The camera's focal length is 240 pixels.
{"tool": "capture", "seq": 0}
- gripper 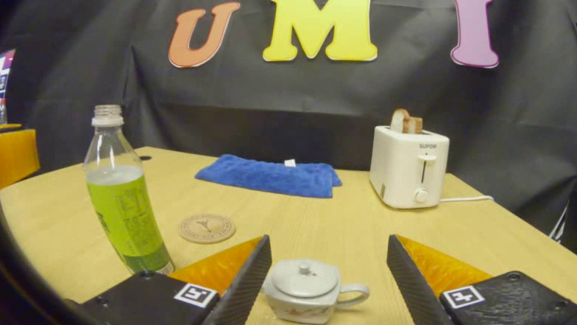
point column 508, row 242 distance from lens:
24.0 centimeters
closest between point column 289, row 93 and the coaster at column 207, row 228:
the coaster at column 207, row 228
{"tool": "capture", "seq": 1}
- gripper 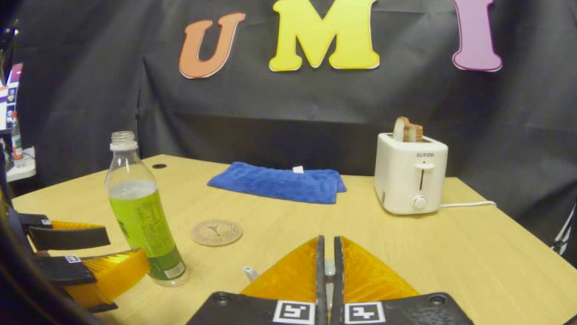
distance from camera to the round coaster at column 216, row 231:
39.9 centimeters
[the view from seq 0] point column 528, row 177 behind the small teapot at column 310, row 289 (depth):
32.0 centimeters
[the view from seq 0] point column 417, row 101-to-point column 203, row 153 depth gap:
34.2 centimeters
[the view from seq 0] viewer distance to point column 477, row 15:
41.2 centimeters
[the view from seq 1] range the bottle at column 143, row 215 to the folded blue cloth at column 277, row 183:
44.9 centimeters
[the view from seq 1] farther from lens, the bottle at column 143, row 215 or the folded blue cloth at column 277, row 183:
the folded blue cloth
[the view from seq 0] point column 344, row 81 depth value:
66.8 centimeters
